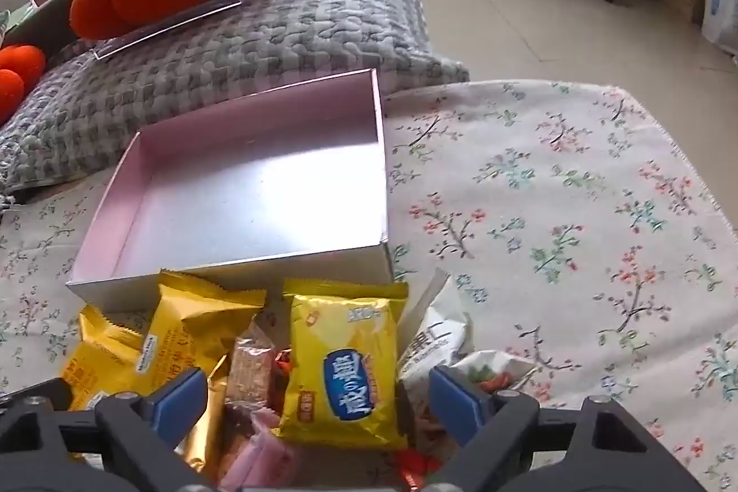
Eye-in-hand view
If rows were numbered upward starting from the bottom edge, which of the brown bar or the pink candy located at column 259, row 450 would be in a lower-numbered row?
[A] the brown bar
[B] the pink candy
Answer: B
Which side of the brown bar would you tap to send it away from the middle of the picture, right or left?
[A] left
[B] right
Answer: B
